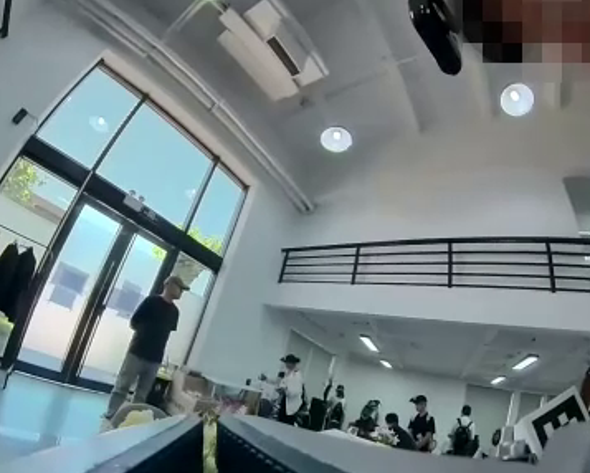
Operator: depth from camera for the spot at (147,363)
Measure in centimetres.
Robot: ~192.0 centimetres
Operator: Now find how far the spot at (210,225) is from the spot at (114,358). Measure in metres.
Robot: ~2.813 metres
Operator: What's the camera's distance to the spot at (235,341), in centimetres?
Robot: ~420.7 centimetres
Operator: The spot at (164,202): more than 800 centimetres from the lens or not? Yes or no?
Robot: no
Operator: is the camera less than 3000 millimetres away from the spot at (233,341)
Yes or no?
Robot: no
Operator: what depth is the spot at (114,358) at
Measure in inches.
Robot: ~99.1 inches
